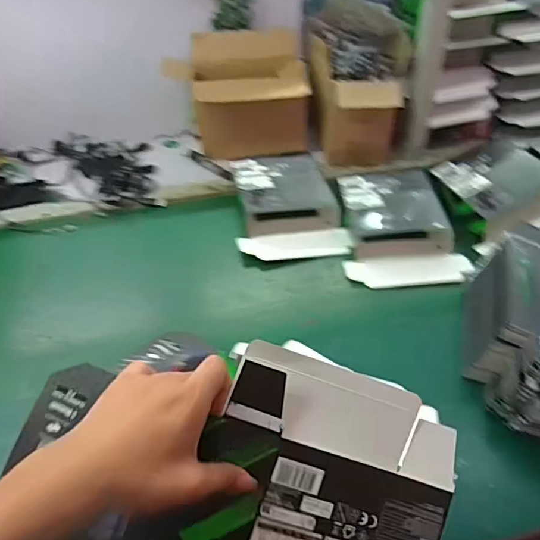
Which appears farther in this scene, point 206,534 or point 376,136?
point 376,136

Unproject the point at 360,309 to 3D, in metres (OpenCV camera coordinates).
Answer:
(0.139, 0.062, 0.712)

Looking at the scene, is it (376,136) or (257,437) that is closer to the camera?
(257,437)

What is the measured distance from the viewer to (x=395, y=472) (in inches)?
14.97

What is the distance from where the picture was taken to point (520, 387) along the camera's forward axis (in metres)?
0.509

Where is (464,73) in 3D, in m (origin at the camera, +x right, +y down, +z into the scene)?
(0.399, -0.399, 0.982)

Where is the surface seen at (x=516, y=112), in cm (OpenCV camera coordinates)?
(56.9, -35.9, 109.0)

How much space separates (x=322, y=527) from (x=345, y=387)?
0.114 metres

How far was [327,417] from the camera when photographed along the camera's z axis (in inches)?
14.87

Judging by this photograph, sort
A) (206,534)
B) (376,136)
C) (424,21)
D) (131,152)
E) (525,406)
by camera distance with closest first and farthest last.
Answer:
(206,534) < (525,406) < (424,21) < (376,136) < (131,152)

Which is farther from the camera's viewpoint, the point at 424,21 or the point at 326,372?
the point at 424,21

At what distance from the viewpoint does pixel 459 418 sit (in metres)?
0.590

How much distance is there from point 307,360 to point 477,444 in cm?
34.8

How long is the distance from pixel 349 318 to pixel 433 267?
0.167m

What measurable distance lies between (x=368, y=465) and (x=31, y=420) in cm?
28.5

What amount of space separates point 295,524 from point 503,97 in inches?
40.25

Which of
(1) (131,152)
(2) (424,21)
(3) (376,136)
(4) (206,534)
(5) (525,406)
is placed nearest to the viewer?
(4) (206,534)

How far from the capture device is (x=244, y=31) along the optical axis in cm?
104.7

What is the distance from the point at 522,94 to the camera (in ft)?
3.456

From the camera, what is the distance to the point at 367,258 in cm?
77.5

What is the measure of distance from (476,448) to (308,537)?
32.1 centimetres

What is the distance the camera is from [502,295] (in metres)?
0.586

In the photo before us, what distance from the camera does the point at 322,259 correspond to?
0.790 metres
